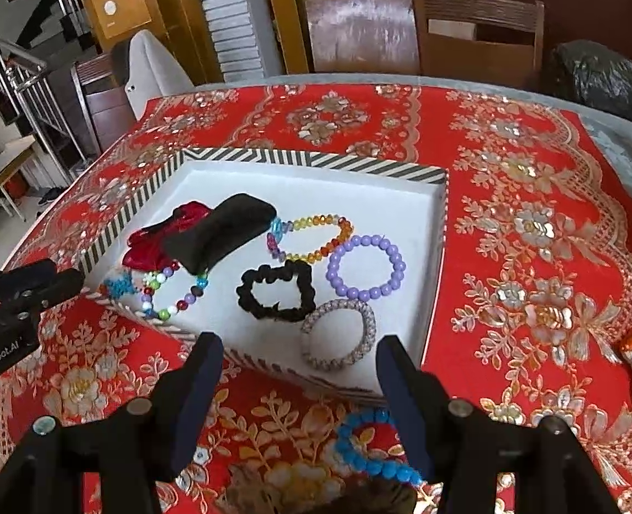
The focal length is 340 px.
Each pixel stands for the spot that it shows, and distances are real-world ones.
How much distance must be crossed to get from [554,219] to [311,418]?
1.018ft

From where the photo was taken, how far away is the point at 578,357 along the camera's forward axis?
0.201 meters

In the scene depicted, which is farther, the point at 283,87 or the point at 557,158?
the point at 283,87

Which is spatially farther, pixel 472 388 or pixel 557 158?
pixel 557 158

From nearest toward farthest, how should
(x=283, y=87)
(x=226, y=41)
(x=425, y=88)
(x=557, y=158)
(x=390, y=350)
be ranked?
(x=390, y=350) → (x=557, y=158) → (x=425, y=88) → (x=283, y=87) → (x=226, y=41)

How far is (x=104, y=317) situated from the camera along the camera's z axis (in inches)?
11.36

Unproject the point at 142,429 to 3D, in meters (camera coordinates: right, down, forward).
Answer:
(-0.042, 0.043, 0.068)

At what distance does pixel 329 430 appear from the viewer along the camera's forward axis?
205 millimetres

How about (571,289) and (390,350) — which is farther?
(571,289)

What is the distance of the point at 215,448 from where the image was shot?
0.202 metres

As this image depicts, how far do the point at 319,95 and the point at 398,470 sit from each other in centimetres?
55.6

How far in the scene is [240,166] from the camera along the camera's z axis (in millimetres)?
398

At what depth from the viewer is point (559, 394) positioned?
188mm

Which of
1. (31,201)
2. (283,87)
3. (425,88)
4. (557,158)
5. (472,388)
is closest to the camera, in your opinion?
(472,388)

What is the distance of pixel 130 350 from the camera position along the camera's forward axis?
0.262m

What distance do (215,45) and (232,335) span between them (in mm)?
1243

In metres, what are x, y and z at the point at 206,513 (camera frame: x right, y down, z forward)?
(-0.070, 0.172, 0.169)

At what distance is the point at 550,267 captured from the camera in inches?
10.25

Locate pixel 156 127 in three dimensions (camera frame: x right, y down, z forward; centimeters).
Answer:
(-31.5, -25.8, 58.4)

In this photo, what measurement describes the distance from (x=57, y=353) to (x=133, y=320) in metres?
0.103

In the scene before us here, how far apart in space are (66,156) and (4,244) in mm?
887

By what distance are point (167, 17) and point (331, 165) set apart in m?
1.129

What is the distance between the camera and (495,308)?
0.246 m
